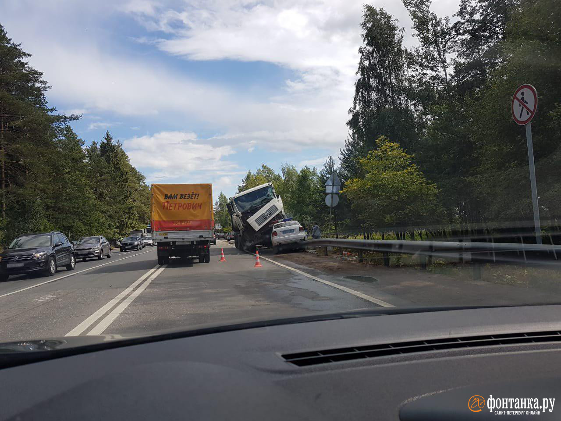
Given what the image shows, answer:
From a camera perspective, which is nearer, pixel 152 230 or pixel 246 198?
pixel 152 230

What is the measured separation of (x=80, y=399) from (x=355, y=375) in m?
1.12

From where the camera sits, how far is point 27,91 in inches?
1347

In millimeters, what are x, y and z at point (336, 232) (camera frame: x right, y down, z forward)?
(2947, 1135, 22453)

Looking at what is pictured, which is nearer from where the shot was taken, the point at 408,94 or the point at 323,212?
the point at 408,94

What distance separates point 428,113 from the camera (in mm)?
35844

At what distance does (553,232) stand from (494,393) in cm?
1339

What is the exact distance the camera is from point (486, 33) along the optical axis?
102 ft

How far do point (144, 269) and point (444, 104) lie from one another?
83.4ft

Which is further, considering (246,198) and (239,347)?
(246,198)

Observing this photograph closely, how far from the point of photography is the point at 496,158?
18.9 metres

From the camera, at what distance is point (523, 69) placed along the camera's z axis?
16.5m

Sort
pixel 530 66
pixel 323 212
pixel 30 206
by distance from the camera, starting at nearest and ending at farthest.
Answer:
pixel 530 66 → pixel 30 206 → pixel 323 212

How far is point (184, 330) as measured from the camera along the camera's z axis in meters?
2.53

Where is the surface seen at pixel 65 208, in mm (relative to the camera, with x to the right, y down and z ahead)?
(-20367, -228, 40656)

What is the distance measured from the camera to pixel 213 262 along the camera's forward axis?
61.3 feet

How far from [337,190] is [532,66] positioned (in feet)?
28.9

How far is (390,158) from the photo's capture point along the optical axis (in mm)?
19734

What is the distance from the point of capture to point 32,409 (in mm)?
1630

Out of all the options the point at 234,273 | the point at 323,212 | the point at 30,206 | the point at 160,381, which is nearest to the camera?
the point at 160,381

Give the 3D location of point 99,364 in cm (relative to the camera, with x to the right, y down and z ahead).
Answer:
(-84, 72, 200)

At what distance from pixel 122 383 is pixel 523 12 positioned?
66.1 feet

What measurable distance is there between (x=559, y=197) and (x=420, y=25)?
2588cm
